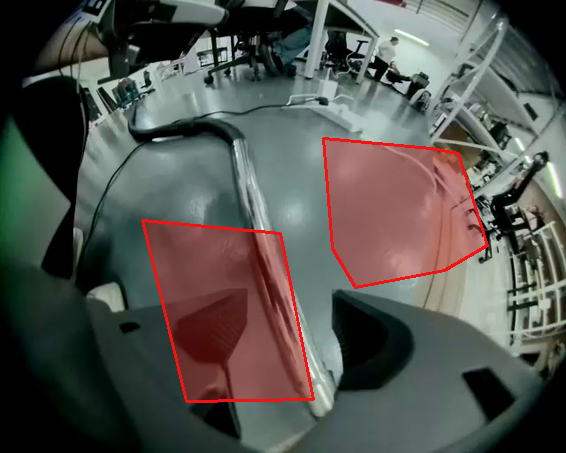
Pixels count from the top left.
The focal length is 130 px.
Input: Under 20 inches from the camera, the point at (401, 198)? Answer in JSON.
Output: {"result": true}
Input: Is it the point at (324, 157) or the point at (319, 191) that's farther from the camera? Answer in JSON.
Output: {"result": "point at (324, 157)"}
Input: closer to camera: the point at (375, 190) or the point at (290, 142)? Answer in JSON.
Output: {"result": "point at (375, 190)"}
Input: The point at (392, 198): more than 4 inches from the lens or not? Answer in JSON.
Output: {"result": true}
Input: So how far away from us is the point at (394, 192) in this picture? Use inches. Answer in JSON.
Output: {"result_in": 10.3}
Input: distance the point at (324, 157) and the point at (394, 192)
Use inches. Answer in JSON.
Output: {"result_in": 7.3}
